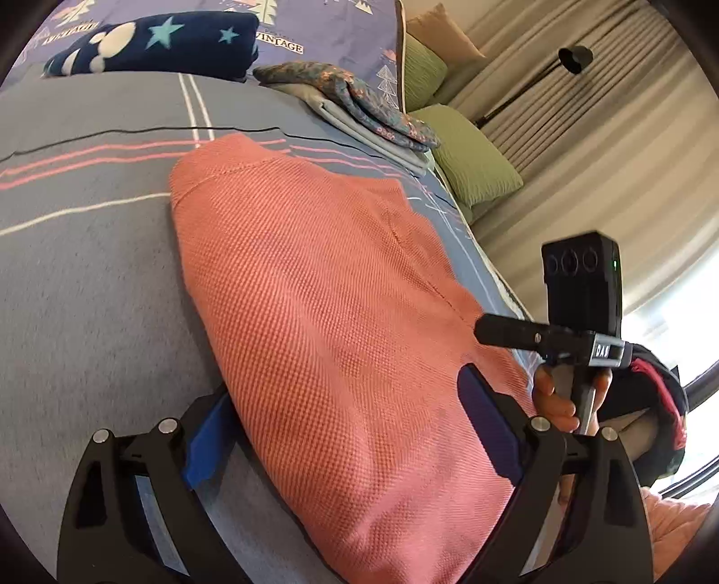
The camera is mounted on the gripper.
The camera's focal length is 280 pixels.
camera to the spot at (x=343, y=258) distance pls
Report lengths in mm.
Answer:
About 139 mm.
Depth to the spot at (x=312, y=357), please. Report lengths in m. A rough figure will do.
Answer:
About 0.09 m.
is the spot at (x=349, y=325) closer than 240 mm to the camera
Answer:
Yes.
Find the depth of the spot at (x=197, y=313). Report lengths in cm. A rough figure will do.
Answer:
About 11 cm.
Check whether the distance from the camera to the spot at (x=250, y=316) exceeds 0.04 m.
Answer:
Yes.
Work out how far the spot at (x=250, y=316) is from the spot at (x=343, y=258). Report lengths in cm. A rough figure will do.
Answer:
About 6 cm.
